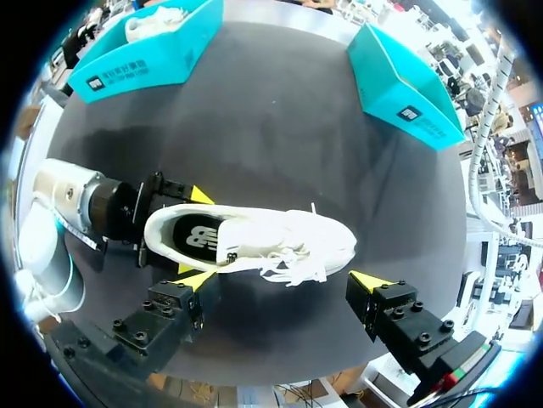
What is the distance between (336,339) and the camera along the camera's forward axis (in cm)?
29.2

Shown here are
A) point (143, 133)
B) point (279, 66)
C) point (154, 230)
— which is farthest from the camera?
point (279, 66)

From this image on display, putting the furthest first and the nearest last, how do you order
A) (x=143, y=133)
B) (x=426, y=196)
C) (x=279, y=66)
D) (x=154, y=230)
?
(x=426, y=196) → (x=279, y=66) → (x=143, y=133) → (x=154, y=230)

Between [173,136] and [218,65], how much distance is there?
0.199 m

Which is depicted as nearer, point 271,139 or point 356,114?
point 271,139

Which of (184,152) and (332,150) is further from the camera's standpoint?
(332,150)

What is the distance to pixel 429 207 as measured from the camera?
0.388 metres

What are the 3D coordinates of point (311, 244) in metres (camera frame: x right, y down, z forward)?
(0.035, 0.044, 0.217)

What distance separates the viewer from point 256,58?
307 mm

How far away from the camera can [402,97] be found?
26.5 centimetres

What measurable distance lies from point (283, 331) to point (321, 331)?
7.9cm

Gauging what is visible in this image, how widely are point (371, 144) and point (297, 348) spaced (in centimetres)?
45.6

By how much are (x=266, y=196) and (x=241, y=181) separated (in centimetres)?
4.8

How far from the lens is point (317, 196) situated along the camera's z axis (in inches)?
12.07

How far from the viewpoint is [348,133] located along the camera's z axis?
336mm

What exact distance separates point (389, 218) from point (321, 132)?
233 millimetres

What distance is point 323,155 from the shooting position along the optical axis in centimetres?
31.7

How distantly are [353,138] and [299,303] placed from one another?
0.343m

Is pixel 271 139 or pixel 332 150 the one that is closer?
pixel 271 139

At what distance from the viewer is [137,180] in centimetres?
23.5

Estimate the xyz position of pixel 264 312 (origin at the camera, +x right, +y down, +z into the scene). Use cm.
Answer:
(-3.3, 17.6, 26.8)

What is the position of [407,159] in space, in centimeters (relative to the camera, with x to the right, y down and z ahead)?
(32.8, -13.1, 37.7)

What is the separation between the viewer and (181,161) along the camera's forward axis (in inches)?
10.15
